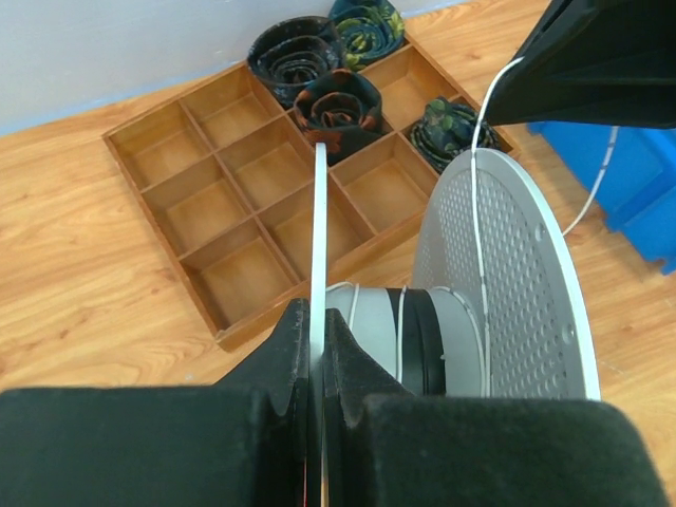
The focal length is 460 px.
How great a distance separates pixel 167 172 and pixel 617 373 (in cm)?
49.3

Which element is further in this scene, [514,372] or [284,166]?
[284,166]

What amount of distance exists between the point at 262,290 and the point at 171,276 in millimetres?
96

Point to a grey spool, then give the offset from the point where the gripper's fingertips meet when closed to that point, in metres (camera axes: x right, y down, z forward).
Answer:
[508, 275], offset (0.061, -0.013, -0.002)

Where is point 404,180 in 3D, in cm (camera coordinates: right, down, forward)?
(7.0, -7.9, 49.6)

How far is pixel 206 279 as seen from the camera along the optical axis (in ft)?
1.48

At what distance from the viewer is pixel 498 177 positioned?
0.524 ft

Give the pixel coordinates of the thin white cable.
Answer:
[474, 211]

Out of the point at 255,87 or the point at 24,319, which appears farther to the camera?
the point at 255,87

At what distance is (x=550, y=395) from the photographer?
0.12m

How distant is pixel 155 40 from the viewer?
496 millimetres

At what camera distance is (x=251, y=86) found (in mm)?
526

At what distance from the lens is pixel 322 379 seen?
89 mm

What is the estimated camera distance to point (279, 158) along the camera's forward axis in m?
0.51

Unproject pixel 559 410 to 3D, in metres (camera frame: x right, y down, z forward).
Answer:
(0.016, 0.012, 0.034)

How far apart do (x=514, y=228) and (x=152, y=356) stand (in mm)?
380

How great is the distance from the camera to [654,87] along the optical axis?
17.8 cm

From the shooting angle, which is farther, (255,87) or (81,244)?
(255,87)

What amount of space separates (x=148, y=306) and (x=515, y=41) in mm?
534
